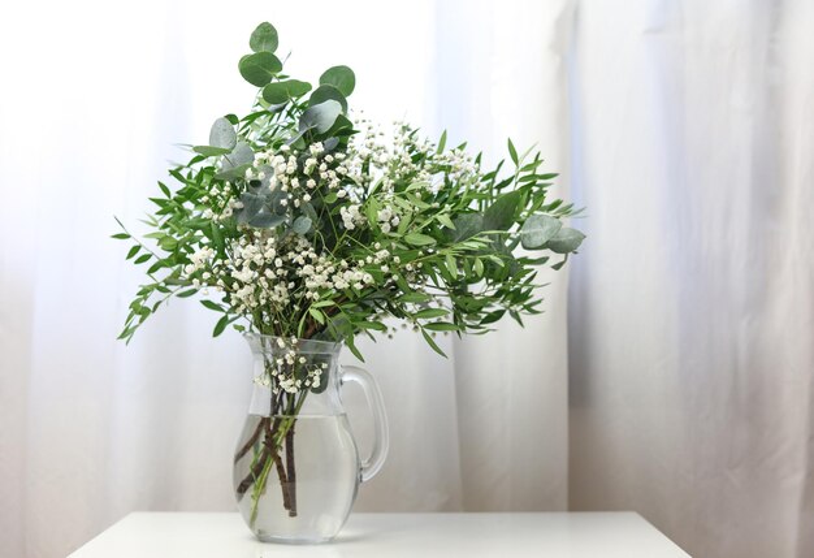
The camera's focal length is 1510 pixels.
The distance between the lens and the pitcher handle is 1.8 m.
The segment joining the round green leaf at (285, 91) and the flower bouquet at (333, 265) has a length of 0.2 m.
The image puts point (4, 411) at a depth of 2.0 m.
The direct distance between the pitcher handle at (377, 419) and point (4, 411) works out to 0.6 m.
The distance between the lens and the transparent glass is 1.7 m.
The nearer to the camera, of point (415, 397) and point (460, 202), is point (460, 202).
